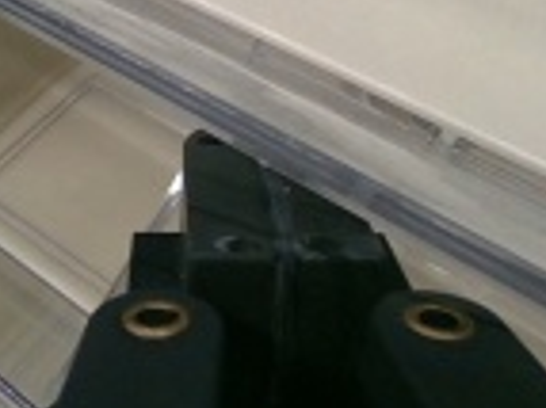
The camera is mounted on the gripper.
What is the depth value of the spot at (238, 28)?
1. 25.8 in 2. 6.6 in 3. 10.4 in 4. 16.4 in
2

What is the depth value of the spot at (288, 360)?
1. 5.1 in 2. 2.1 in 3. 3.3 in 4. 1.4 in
3

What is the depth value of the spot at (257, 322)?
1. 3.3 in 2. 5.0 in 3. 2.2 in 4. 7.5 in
1

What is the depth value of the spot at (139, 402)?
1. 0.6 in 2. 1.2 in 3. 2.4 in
3

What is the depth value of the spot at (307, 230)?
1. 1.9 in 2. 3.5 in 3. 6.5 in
2

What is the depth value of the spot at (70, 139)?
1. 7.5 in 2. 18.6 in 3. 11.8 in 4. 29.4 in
3

